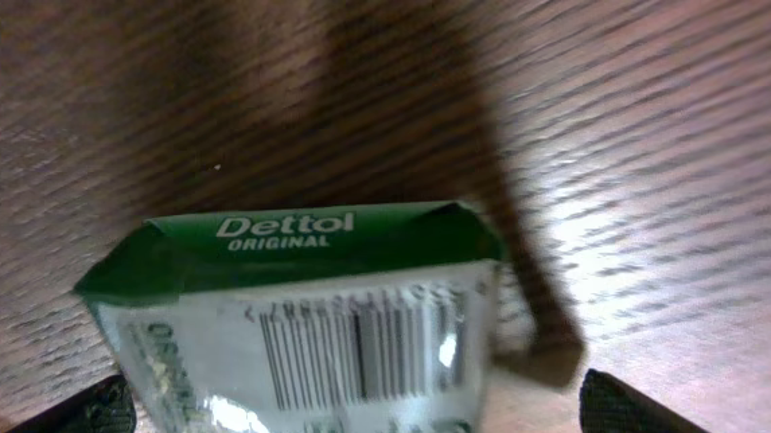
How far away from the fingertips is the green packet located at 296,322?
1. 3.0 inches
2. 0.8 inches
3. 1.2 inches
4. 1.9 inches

4

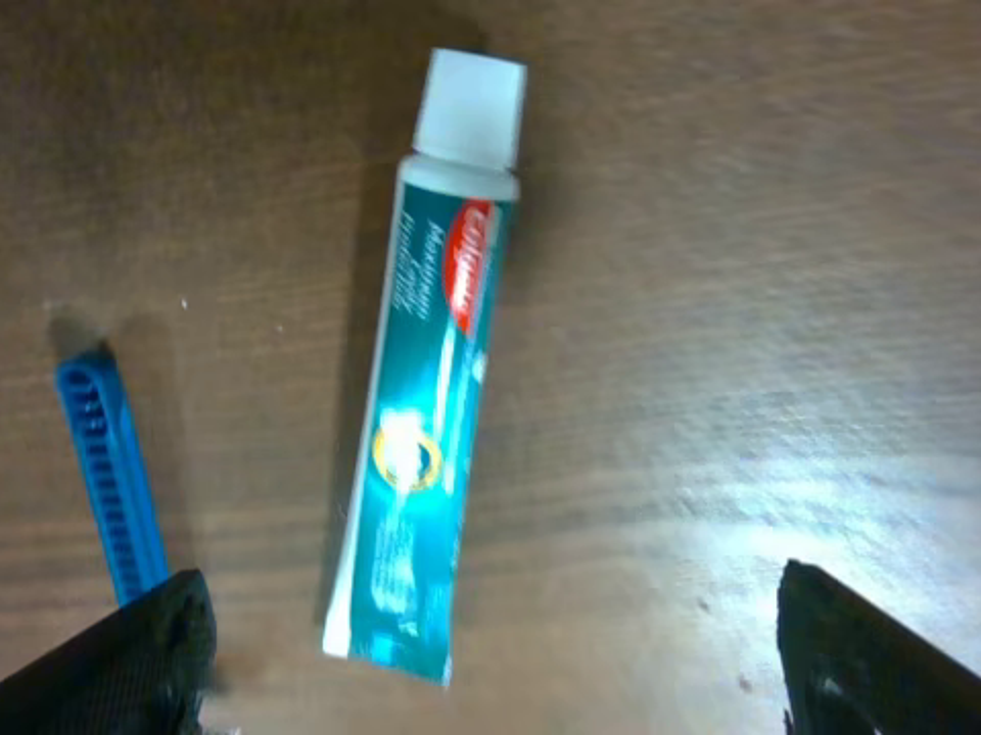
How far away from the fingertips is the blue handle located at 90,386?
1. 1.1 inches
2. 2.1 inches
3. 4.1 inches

3

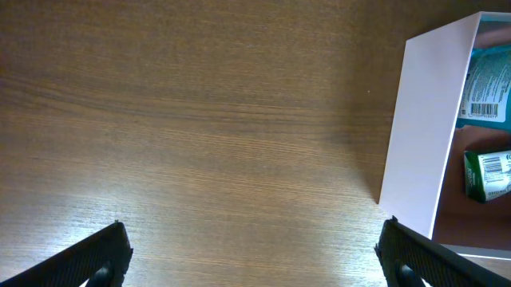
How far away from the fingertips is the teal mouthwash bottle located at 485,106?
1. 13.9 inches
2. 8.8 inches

2

